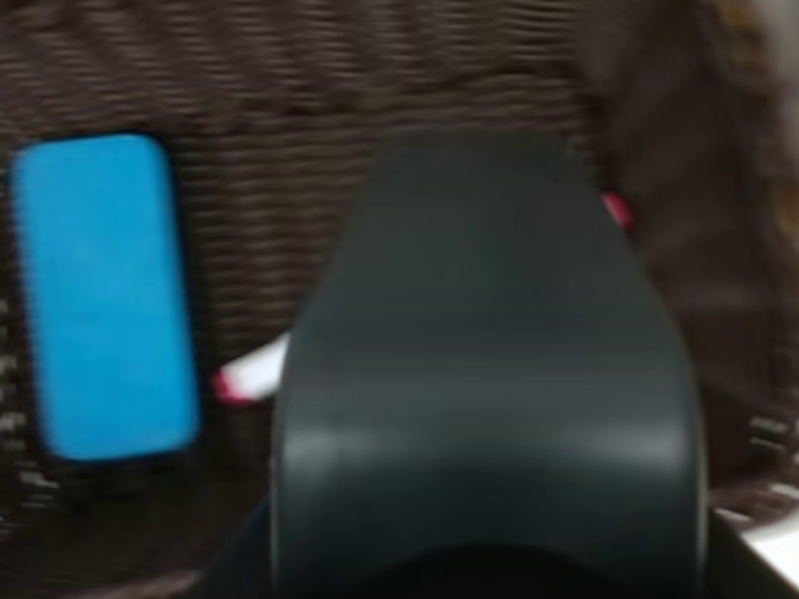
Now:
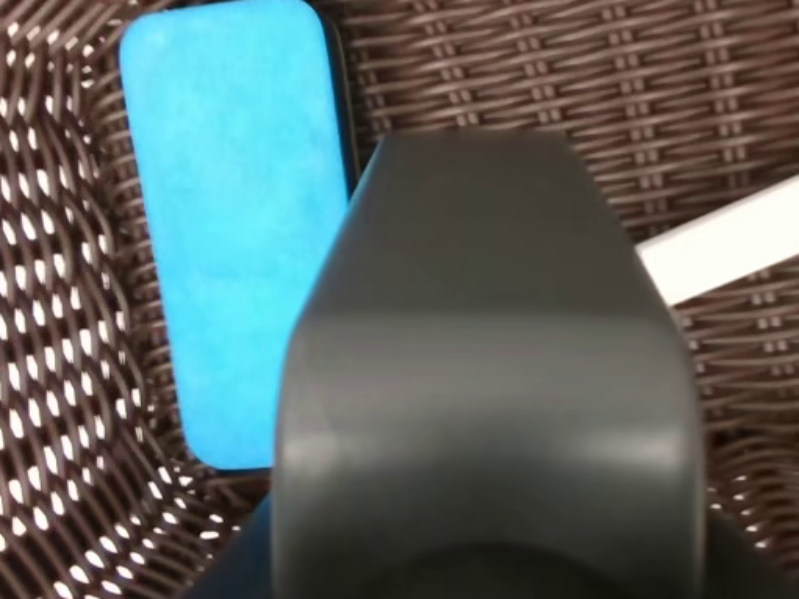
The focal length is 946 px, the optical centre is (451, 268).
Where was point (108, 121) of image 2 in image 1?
[2, 219]
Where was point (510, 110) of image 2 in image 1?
[291, 215]
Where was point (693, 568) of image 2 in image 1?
on the gripper
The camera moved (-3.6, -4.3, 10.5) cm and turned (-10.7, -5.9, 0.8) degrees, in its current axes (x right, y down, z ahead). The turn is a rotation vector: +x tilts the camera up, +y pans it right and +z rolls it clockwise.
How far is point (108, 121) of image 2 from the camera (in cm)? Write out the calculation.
In image 1: (2, 219)
Lens distortion: small
Without the rotation = (2, 219) rotated by (10.7, 5.9, -0.8) degrees = (105, 49)
Shift in y = 49 − 121 = -72 px
Pixels from centre = 49 − 268 = -219 px
Depth = (focal length × move down − pixels from centre × move ahead) / shift = (946 × (-4.3) − (-219) × 10.5) / (-72) = (-4067.8 − (-2299.5)) / (-72) = -1768.3 / (-72) = 24.6 cm
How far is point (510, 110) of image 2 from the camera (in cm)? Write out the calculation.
In image 1: (291, 215)
Lens distortion: small
Without the rotation = (291, 215) rotated by (10.7, 5.9, -0.8) degrees = (385, 37)
Shift in x = 385 − 510 = -125 px
Pixels from centre = 385 − 451 = -66 px
Depth = (focal length × move right − pixels from centre × move ahead) / shift = (946 × (-3.6) − (-66) × 10.5) / (-125) = (-3405.6 − (-693)) / (-125) = -2712.6 / (-125) = 21.7 cm
